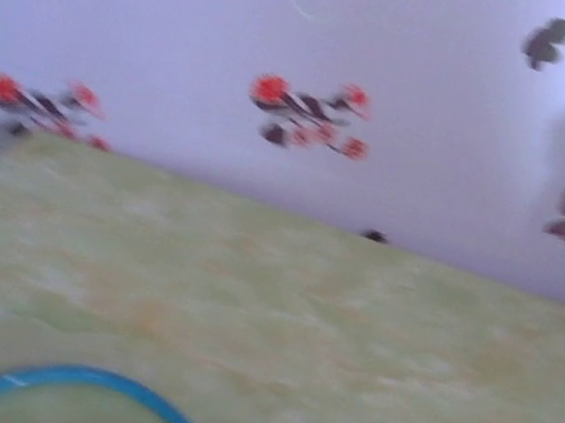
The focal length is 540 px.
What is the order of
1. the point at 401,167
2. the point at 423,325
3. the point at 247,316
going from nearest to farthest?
the point at 247,316 → the point at 423,325 → the point at 401,167

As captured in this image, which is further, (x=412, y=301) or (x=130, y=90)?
(x=130, y=90)

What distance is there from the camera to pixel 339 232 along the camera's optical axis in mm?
532

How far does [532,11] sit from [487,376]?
0.294 m

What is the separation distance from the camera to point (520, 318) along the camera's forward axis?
499 millimetres

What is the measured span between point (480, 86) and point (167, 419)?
36.9cm

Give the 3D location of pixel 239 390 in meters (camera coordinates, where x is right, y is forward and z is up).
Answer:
(-0.027, 0.331, -0.112)

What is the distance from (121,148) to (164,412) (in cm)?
30.4

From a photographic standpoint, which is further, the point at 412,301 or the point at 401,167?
the point at 401,167

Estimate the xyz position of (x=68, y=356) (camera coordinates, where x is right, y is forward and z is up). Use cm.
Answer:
(-12.6, 31.6, -8.5)

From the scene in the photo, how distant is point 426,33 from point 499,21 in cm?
5.8

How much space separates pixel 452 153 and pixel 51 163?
0.359 m

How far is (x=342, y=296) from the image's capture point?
0.444 meters

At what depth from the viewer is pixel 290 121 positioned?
50.3cm

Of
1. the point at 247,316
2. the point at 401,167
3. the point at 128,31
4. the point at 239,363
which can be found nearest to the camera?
the point at 239,363

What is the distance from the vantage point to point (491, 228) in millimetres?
534

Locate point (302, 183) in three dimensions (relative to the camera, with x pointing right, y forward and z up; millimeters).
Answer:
(20, 531, 26)

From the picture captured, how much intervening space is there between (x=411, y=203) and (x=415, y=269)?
0.065 m

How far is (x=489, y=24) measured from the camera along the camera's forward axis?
0.448 meters

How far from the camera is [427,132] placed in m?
0.495

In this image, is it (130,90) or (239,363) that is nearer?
(239,363)

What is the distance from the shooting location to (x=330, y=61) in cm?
47.5

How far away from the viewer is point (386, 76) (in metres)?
0.476
